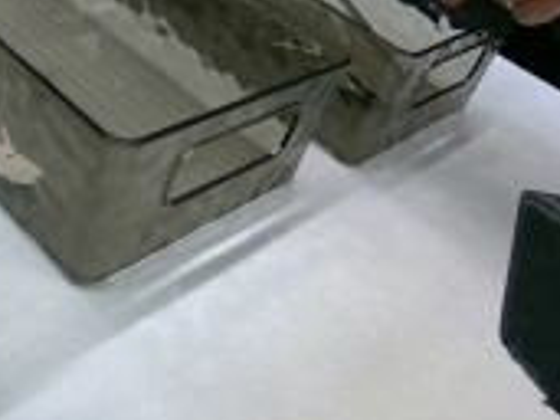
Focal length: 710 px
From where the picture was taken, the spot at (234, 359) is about 281 mm away.
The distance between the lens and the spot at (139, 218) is 273 mm.
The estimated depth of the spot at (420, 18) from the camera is 512 mm.
